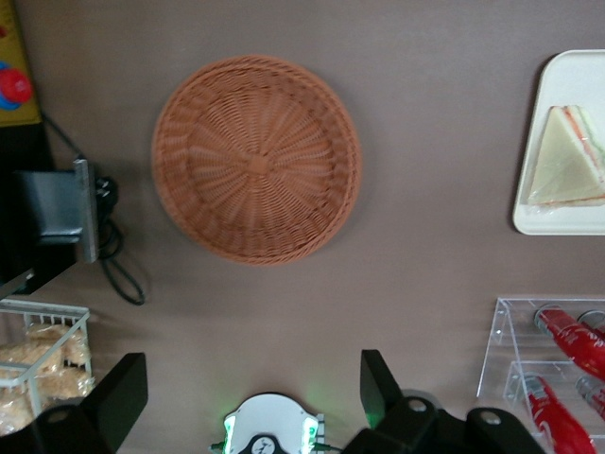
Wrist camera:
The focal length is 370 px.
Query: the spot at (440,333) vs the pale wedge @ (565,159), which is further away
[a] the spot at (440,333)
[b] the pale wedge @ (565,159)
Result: [a]
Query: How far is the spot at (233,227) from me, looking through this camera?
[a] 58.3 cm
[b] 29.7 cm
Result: [a]
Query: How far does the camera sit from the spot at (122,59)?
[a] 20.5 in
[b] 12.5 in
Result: [a]
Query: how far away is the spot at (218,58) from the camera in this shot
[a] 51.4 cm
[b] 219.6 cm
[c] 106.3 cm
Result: [a]
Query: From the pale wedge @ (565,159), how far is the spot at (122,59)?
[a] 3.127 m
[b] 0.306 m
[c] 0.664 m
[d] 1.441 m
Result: [c]
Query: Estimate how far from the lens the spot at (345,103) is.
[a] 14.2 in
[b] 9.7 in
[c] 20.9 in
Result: [c]
